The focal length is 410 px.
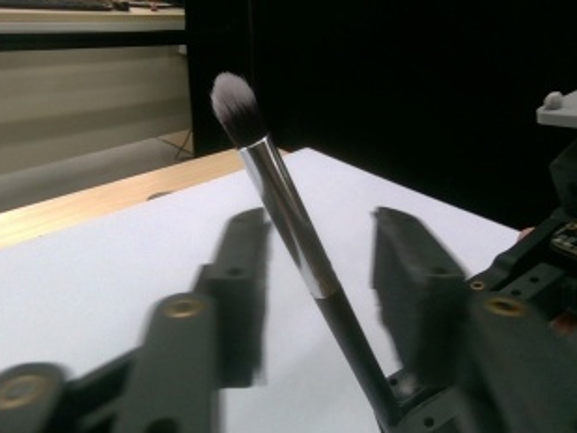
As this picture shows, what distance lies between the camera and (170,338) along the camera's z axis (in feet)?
0.203

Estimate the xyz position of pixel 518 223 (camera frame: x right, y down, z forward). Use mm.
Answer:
(527, 15, 935)

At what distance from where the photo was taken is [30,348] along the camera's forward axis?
0.268 metres

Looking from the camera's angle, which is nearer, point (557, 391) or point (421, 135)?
point (557, 391)

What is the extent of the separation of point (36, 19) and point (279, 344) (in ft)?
4.701

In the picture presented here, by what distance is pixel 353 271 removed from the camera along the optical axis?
38.3cm

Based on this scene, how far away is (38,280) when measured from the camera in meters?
0.324

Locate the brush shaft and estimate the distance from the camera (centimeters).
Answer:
(292,221), 8.7 centimeters

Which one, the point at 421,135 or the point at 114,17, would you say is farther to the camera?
the point at 114,17

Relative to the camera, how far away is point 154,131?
1.751 meters

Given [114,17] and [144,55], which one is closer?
[114,17]

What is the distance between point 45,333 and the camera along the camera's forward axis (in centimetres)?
28.0

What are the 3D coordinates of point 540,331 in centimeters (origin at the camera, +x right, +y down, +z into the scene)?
(3.9, 1.8, 6.3)

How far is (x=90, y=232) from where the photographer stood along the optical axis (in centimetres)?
38.9

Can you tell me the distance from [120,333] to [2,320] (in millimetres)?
85

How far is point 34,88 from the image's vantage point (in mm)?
1315

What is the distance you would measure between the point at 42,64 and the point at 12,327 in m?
1.322

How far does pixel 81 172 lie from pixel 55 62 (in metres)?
0.540
